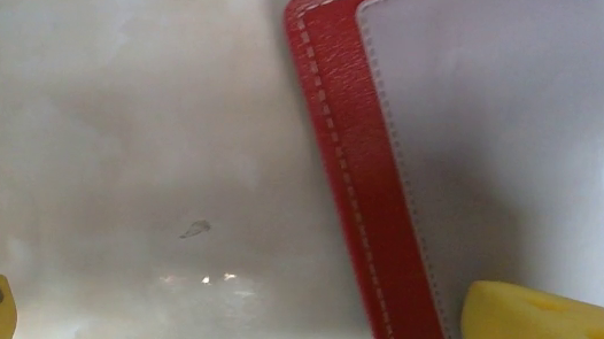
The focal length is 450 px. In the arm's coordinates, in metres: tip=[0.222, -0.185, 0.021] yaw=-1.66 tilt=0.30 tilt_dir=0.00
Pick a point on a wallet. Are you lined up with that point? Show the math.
Wallet: at (453, 66)
Where the gripper would land: (239, 276)
Error right in the image: about 0.044 m
Error up in the image: about 0.048 m
Image right, in the arm's axes = (cos(yaw), sin(yaw)) = (cos(-1.66), sin(-1.66)) = (-0.089, -0.996)
Image up, in the arm's axes = (-sin(yaw), cos(yaw)) = (0.996, -0.089)
Move = error right * image right + error up * image up = 0.044 * (-0.089, -0.996) + 0.048 * (0.996, -0.089) = (0.044, -0.048) m
Goal = tip + move = (0.222, -0.185) + (0.044, -0.048) = (0.266, -0.233) m
Length of the move = sqrt(0.044^2 + (-0.048)^2) = 0.065 m
Lined up (within 0.02 m)? 0.065 >= 0.02, so no
